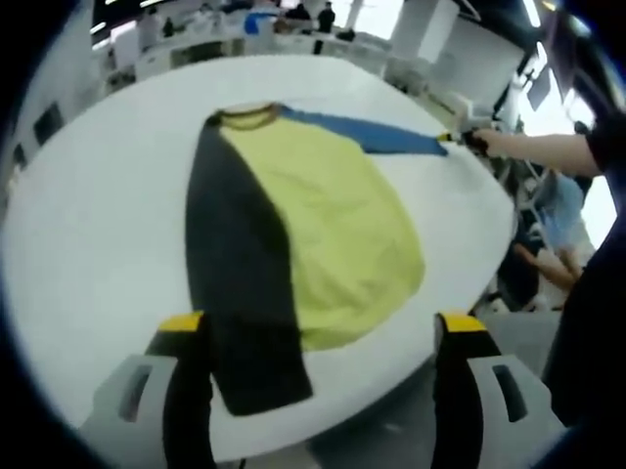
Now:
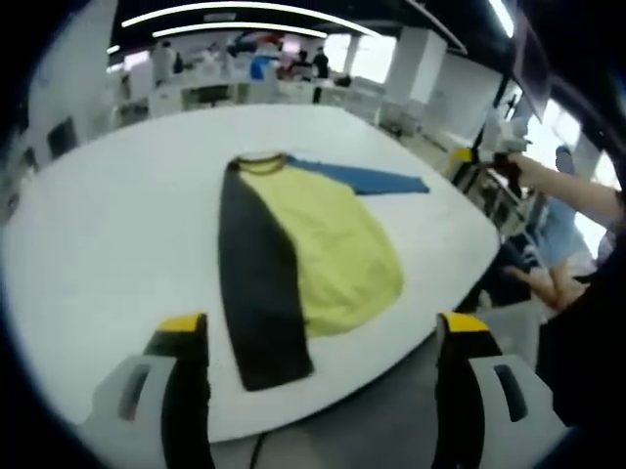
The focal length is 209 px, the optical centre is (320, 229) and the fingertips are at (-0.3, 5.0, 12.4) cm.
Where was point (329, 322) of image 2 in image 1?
[329, 331]
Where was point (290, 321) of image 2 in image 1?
[281, 330]
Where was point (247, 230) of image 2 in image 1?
[226, 201]
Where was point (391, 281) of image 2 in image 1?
[407, 270]
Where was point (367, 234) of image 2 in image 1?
[379, 204]
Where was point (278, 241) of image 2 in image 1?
[265, 218]
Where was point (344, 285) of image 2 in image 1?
[349, 279]
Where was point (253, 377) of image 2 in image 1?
[239, 400]
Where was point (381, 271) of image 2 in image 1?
[396, 255]
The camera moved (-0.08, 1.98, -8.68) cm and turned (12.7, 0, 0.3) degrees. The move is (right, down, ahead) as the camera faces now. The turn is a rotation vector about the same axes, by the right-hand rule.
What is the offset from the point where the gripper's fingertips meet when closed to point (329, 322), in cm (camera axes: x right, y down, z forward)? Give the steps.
Match in image 1: (329, 331)
Lens distortion: small
With the camera's turn undone = (329, 331) rotated by (-12.7, 0, -0.3) degrees = (331, 396)
Parallax in y = 396 - 322 = 74 px
Pixels from centre = 396 - 229 = 167 px
Depth = (focal length * move down - pixels from centre * move ahead) / parallax = (209 * 1.98 - 167 * (-8.68)) / 74 = (413.82 - (-1449.56)) / 74 = 1863.38 / 74 = 25.2 cm
Right of the camera: about 1.1 cm
Down from the camera: about 12.2 cm
From the fingertips = (right, down, depth) - fingertips = (1.1, 12.2, 25.2) - (-0.3, 5.0, 12.4) = (1.4, 7.2, 12.8) cm
Between the fingers? no
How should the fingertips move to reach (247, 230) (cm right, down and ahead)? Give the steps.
Match in image 1: (226, 201)
Lens distortion: too large to triangulate
Depth by eye: about 30.6 cm
Right of the camera: about -11.1 cm
Down from the camera: about 0.2 cm
From the fingertips = (right, down, depth) - fingertips = (-11.1, 0.2, 30.6) - (-0.3, 5.0, 12.4) = (-10.8, -4.8, 18.2) cm
Between the fingers? no
